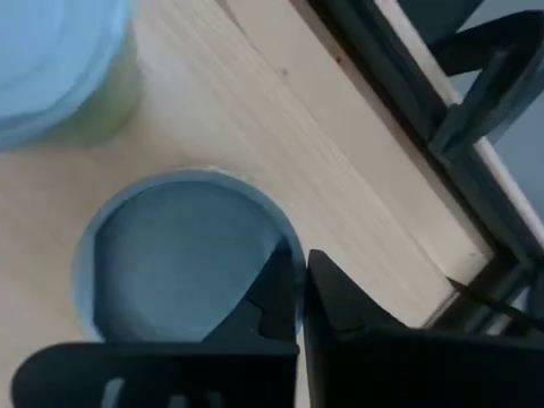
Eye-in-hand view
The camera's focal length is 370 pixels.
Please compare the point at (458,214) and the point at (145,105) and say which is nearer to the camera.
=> the point at (145,105)
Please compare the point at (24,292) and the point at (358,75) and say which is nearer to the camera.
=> the point at (24,292)
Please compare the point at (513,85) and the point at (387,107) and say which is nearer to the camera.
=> the point at (513,85)
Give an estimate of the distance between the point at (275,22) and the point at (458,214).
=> 17.5 cm
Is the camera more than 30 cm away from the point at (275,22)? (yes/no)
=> no
